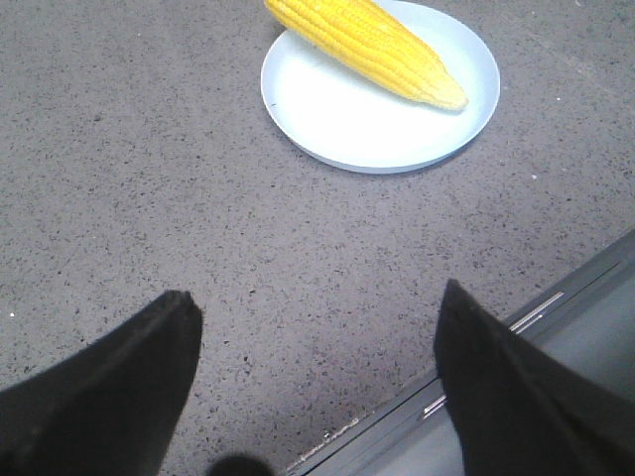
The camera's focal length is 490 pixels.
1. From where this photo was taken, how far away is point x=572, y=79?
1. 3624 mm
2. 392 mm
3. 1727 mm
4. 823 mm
2
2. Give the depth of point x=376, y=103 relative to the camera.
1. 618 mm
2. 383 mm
2
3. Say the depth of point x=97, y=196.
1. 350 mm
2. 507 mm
1
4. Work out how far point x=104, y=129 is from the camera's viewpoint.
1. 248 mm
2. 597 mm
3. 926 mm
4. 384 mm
4
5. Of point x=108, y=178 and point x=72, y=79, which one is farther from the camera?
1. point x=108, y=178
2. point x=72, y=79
2
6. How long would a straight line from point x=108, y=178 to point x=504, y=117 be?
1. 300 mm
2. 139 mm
1
